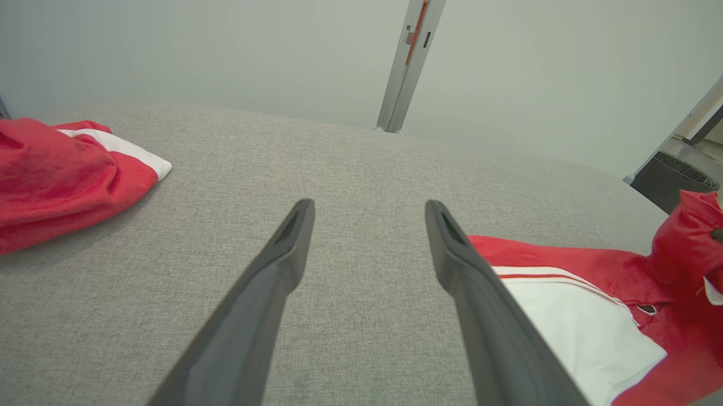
Operator: The surface at (490,312) or the surface at (289,52): which one is nearer the camera?
Robot: surface at (490,312)
Operator: Give the 3D distance separating the surface at (226,117) and the surface at (627,312). Answer in millimetres. Just the number.
Robot: 519
Operator: How much more distant than the surface at (627,312) is the surface at (652,185), in millimetres? Just the number.
Robot: 791
Operator: how far apart the surface at (512,117) and the surface at (289,52)
Answer in millimetres. Just the number.
Robot: 643
Operator: Less than 100 mm from the camera: is that where the surface at (270,283) is? Reply YES or NO.
Robot: YES
Operator: Note to self: check how much farther the surface at (512,117) is from the camera than the surface at (226,117). Answer in millimetres. Just the number.
Robot: 401
